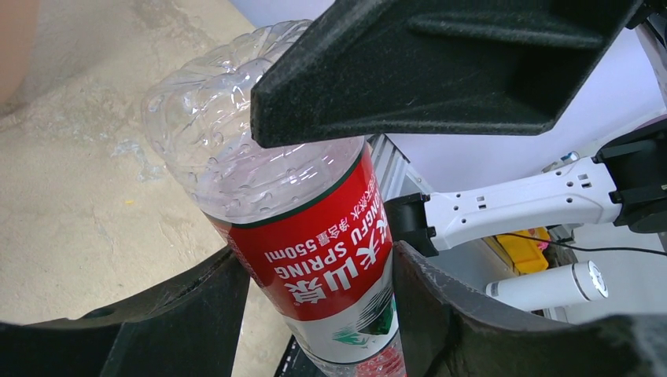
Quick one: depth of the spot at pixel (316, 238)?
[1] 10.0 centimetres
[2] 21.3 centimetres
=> [1] 10.0 centimetres
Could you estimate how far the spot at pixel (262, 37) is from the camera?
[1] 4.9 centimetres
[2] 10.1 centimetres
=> [2] 10.1 centimetres
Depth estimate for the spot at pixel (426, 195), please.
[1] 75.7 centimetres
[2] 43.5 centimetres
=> [2] 43.5 centimetres
